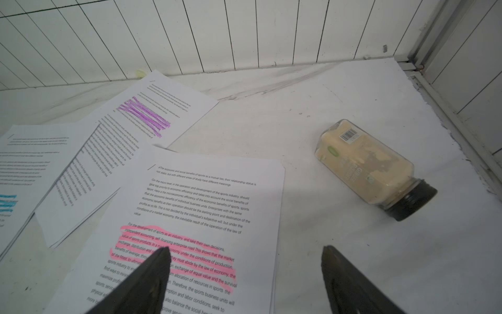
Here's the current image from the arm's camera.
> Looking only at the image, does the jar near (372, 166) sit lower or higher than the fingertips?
higher
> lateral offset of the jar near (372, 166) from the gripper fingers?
12.6 centimeters to the right
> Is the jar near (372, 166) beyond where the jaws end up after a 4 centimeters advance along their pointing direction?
yes
